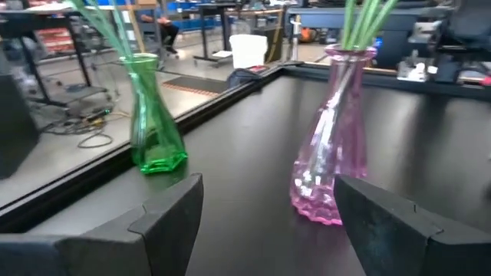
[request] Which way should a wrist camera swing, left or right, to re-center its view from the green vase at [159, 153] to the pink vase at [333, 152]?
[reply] Right
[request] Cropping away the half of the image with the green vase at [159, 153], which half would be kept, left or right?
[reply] Right
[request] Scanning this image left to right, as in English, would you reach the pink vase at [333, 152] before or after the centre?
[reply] After
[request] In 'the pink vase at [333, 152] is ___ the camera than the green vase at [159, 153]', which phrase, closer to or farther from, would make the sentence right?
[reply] Closer to
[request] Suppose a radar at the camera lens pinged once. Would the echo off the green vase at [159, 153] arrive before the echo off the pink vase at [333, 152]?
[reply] No
